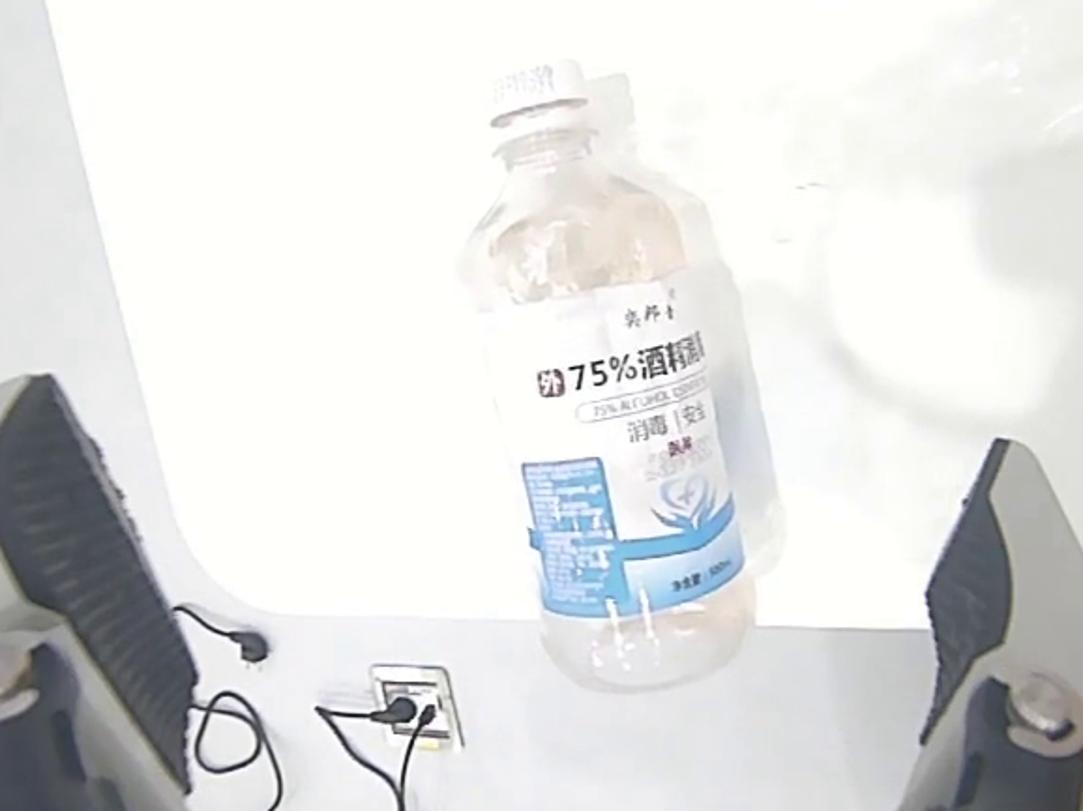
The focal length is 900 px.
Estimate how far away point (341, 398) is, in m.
0.343
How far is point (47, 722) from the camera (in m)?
0.080
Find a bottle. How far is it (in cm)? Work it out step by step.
Position in the image: (585, 296)
Opposite edges: (535, 68), (671, 684)
Span in pixels = sqrt((671 - 535)**2 + (684 - 68)**2) = 631 px
True span ~ 17.6 cm
Distance from the camera = focal length * true span / span in pixels = 900 * 17.6 / 631 = 25.1 cm
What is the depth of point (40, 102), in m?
1.169
